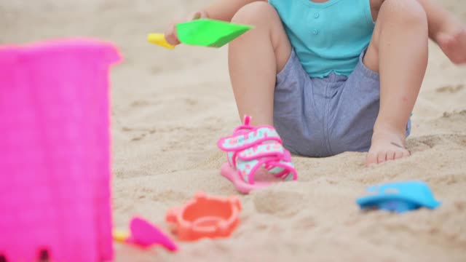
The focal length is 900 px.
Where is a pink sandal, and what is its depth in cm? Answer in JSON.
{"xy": [255, 157], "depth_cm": 122.7}
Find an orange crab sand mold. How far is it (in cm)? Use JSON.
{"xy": [205, 217], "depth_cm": 111.5}
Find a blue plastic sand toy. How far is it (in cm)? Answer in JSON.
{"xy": [399, 197], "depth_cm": 103.8}
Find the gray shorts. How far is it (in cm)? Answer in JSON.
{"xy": [326, 109], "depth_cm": 142.5}
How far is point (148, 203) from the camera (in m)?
1.180
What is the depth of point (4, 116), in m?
0.916
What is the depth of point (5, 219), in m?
0.937
